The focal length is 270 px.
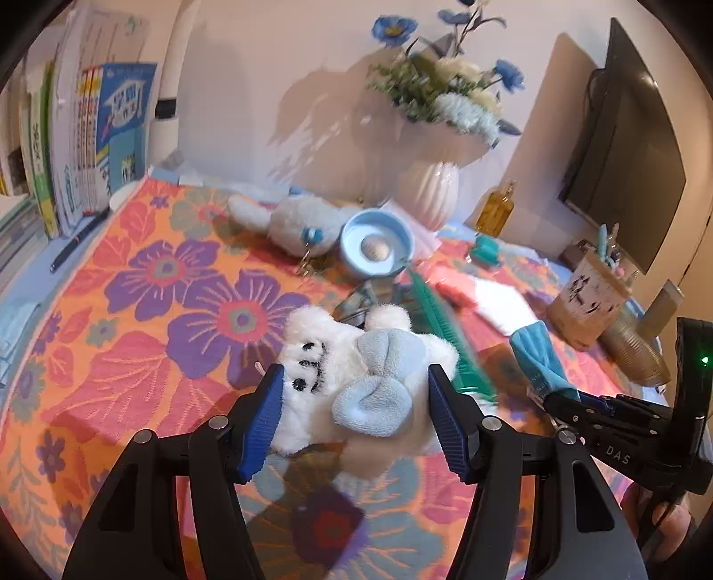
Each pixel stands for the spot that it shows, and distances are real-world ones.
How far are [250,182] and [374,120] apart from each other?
0.743 ft

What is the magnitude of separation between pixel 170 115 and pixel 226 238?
0.23m

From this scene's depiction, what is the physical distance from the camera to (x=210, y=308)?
184 millimetres

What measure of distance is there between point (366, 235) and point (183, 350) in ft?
0.62

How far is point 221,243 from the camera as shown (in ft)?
0.81

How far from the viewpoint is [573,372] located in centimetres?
24.6

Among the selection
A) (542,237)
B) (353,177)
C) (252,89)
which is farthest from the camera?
(542,237)

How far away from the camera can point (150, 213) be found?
234 millimetres

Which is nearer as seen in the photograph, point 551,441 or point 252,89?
point 551,441

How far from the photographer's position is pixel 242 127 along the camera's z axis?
13.39 inches

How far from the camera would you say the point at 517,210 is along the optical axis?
532 millimetres

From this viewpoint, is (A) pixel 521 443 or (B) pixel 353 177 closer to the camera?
(A) pixel 521 443

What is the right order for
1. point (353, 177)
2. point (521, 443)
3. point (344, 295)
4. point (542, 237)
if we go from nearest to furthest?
point (521, 443) → point (344, 295) → point (353, 177) → point (542, 237)

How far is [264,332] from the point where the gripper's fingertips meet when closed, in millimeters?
83

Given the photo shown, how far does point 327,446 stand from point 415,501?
2.40 inches

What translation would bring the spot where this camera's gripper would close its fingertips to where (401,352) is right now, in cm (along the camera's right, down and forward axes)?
(2.1, -1.2, -1.6)

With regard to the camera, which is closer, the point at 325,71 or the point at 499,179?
the point at 325,71

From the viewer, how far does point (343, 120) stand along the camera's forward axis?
368mm

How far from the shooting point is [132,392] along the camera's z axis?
0.12 m

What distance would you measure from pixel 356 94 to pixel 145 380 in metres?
0.44

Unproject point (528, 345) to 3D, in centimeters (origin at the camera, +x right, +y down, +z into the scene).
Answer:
(15.2, 4.1, 20.1)

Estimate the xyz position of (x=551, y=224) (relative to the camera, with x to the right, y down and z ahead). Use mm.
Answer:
(527, -197, 572)

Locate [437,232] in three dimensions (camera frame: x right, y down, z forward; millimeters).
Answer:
(130, -102, 406)

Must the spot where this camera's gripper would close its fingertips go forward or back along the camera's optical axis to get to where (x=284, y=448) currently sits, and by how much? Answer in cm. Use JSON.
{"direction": "back", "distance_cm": 2.0}

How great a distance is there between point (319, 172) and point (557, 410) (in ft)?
1.49

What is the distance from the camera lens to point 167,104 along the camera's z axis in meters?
0.23

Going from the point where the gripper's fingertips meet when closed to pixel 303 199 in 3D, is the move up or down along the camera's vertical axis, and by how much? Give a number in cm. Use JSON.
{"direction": "up", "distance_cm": 12.5}
